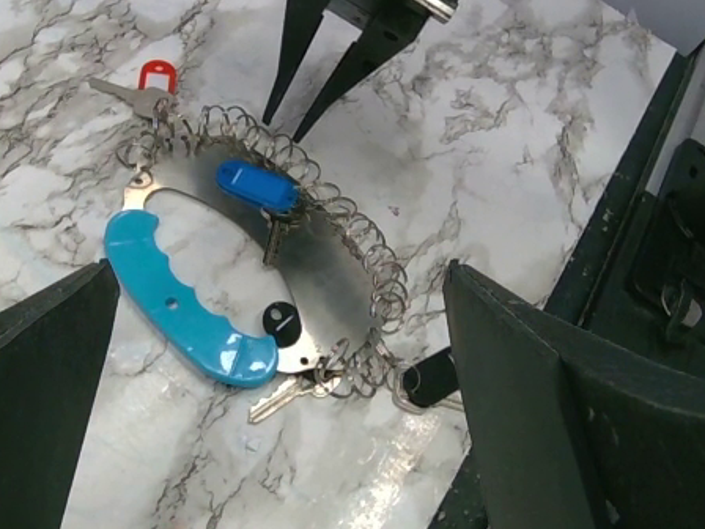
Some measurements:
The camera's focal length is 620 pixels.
1. Sorting detections by x ascending, would the red-tagged key at [159, 73] come after or before an object sitting exactly at the image centre?
A: before
B: after
A
2. Sliding the red-tagged key at [159, 73] straight sideways out of the frame, which way is the shorter trip, right or left?
A: right
B: left
B
